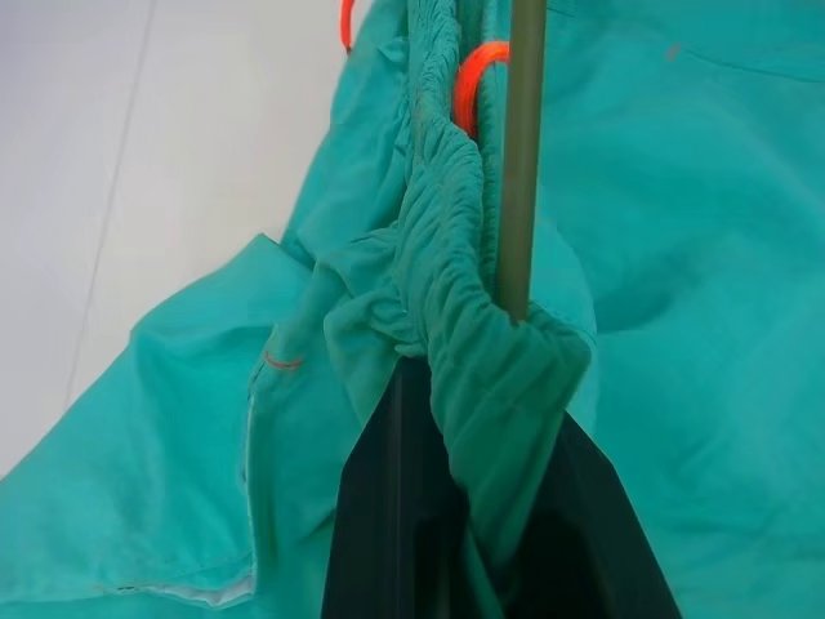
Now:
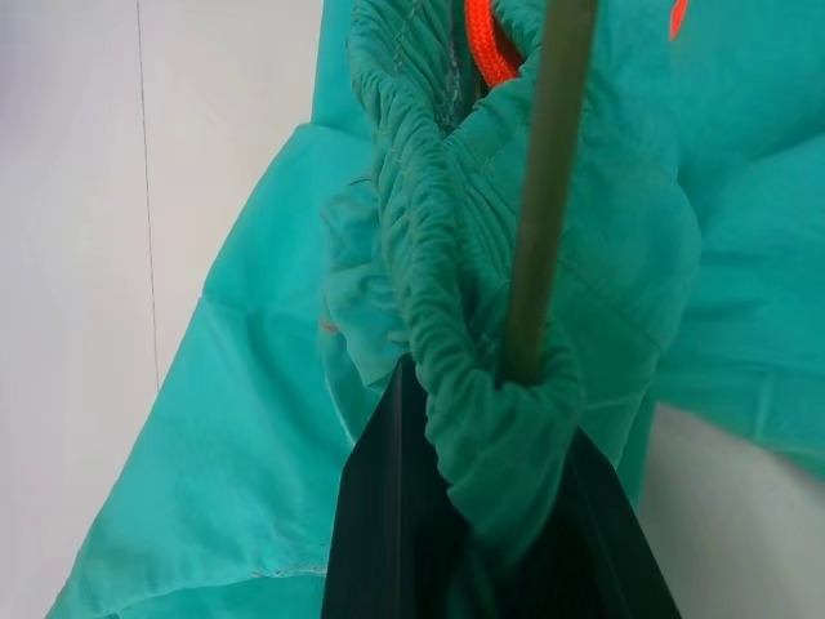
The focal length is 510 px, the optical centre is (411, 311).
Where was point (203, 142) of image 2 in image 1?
[178, 175]
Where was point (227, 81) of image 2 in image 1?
[214, 134]
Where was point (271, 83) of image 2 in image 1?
[254, 146]
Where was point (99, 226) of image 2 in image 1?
[46, 221]
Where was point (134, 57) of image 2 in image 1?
[126, 90]
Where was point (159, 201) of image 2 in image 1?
[119, 213]
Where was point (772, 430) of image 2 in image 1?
hidden
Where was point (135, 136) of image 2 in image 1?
[109, 153]
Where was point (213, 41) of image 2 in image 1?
[208, 100]
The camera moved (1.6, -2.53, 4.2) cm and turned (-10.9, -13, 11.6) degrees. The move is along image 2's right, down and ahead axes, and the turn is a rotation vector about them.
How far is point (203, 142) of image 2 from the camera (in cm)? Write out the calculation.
In image 1: (178, 175)
Lens distortion: small
Without the rotation = (178, 175) rotated by (10.9, 13, -11.6) degrees = (266, 119)
Disparity in x = 266 - 203 = 63 px
Pixels from centre = 266 - 411 = -145 px
Depth = (focal length · move right - pixels from centre · move ahead) / disparity = (510 · 1.6 - (-145) · 4.2) / 63 = (816 - (-609)) / 63 = 1425 / 63 = 22.6 cm
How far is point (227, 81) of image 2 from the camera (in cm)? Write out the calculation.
In image 1: (214, 134)
Lens distortion: small
Without the rotation = (214, 134) rotated by (10.9, 13, -11.6) degrees = (287, 67)
Disparity in x = 287 - 227 = 60 px
Pixels from centre = 287 - 411 = -124 px
Depth = (focal length · move right - pixels from centre · move ahead) / disparity = (510 · 1.6 - (-124) · 4.2) / 60 = (816 - (-520.8)) / 60 = 1336.8 / 60 = 22.3 cm
